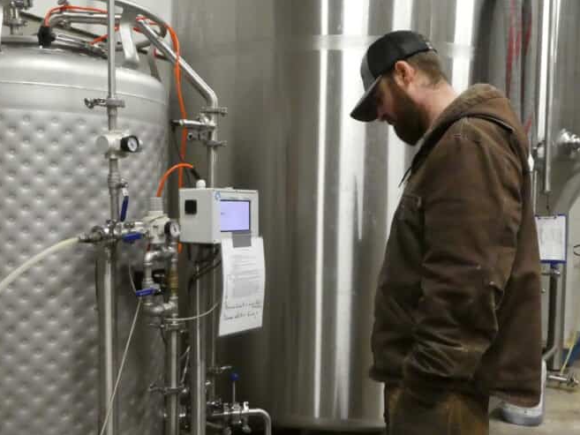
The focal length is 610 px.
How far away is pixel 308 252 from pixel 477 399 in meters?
0.70

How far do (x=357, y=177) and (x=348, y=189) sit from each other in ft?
0.14

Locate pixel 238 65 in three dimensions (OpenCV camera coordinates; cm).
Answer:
(-16, -47, 188)

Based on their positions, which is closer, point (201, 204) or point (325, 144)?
point (201, 204)

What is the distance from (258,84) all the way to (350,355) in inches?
33.7

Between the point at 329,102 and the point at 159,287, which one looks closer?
the point at 159,287

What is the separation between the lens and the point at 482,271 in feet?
3.62

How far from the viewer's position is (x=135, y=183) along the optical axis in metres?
1.35

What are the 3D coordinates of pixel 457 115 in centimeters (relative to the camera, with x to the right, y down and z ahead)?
(33, -20, 120)

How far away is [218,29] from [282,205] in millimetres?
602

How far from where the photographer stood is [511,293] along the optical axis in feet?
4.04

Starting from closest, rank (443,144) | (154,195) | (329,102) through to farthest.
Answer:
1. (443,144)
2. (154,195)
3. (329,102)

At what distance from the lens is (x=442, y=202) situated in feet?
3.74

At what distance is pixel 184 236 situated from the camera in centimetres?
144

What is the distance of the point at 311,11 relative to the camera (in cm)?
178

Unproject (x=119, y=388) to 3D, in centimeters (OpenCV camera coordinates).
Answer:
(-37, 37, 132)

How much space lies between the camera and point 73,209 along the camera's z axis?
1223 millimetres

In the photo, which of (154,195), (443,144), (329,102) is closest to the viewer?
(443,144)

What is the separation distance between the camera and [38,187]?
1.19 metres

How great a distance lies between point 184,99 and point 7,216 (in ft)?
3.12

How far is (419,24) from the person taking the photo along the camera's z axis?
1.81 m

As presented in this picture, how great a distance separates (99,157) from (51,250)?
211 millimetres

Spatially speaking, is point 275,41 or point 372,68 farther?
point 275,41
